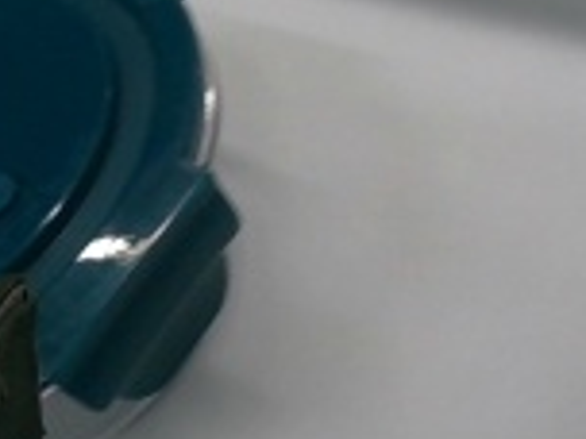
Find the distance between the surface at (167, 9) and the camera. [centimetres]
Approximately 19.4 centimetres.
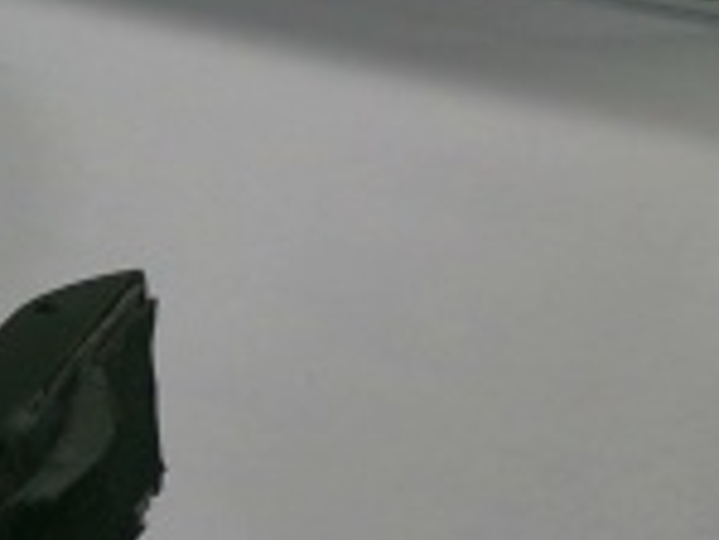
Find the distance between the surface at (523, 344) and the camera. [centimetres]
Approximately 22.9 centimetres.
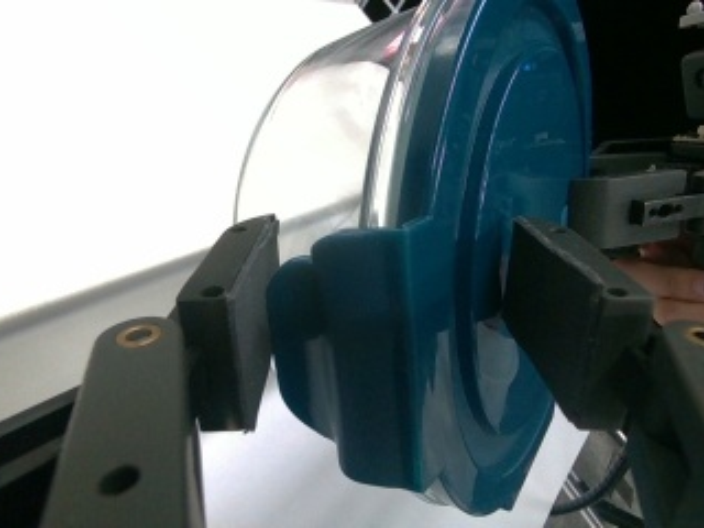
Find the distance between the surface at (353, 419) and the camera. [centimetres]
Approximately 9.5 centimetres.
